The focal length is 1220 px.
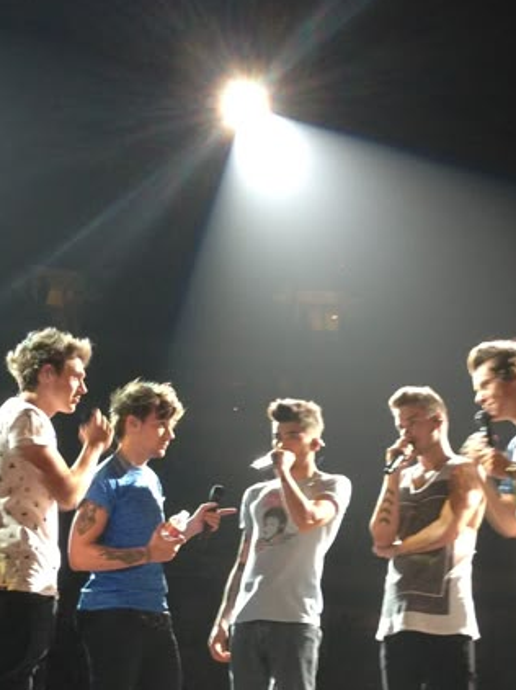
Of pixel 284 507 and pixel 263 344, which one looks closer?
pixel 284 507

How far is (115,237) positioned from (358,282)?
8.54 feet

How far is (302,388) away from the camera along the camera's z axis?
12.5 m

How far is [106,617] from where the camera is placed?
3634mm

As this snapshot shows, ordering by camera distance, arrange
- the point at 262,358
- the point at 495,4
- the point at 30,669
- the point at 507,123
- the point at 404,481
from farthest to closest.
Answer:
the point at 262,358
the point at 507,123
the point at 495,4
the point at 404,481
the point at 30,669

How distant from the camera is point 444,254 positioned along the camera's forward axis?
41.6 feet

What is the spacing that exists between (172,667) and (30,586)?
2.30 feet

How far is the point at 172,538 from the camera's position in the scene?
3.59 meters

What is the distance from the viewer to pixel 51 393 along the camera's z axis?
3.52 meters

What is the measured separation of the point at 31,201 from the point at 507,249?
4.83 m

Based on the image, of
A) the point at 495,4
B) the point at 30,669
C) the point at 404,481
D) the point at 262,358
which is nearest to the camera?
the point at 30,669

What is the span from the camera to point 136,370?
39.6ft

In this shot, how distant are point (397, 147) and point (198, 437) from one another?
3436 millimetres

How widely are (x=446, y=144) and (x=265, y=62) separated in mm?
2512

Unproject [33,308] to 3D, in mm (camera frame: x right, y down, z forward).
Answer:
(-2150, -332, 12108)

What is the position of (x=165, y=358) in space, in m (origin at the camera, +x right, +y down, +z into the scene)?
(-0.90, 0.15, 12.18)

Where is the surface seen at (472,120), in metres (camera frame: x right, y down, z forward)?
(1.70, -1.76, 9.85)

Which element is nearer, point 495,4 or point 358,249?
point 495,4

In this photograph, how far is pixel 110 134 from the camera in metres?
11.1

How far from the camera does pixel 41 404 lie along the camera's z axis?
11.6 feet

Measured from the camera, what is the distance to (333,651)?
10579mm

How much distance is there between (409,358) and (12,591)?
400 inches

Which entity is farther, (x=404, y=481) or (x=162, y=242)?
(x=162, y=242)
